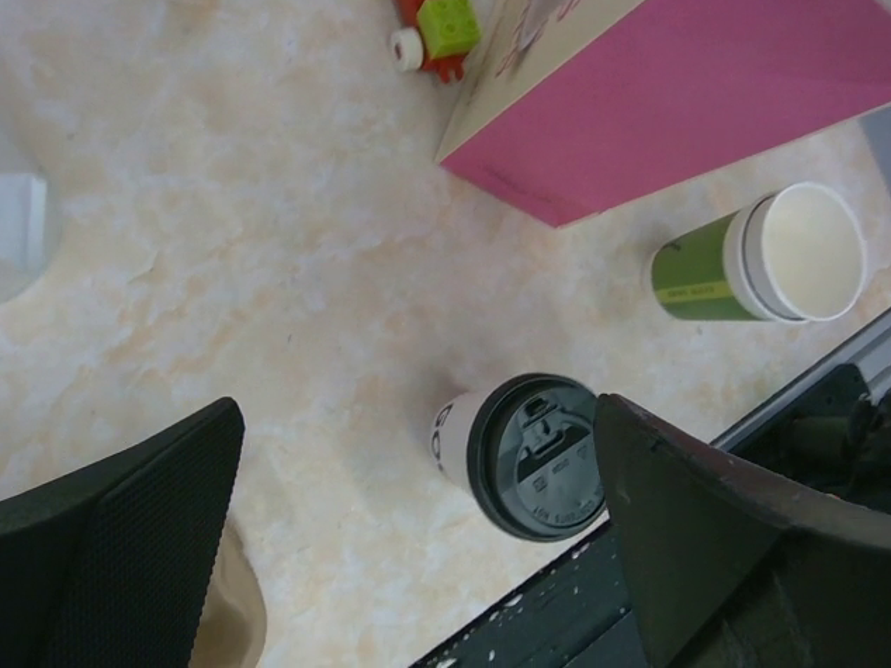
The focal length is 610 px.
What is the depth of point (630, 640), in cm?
45.6
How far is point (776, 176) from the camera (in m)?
0.546
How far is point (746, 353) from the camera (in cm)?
52.0
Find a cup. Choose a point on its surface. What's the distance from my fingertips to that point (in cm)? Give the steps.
Where the fingertips would meet: pixel (417, 410), depth ~ 14.9 cm
Cup: pixel (769, 266), depth ~ 36.4 cm
Forward = object depth - fingertip depth = 36.4 - 14.9 = 21.5 cm
Right of the fingertips ~ 21.2 cm
Down from the fingertips ~ -5.8 cm
Straight-line distance = sqrt(forward**2 + right**2 + down**2) = sqrt(21.5**2 + 21.2**2 + (-5.8)**2) = 30.7 cm
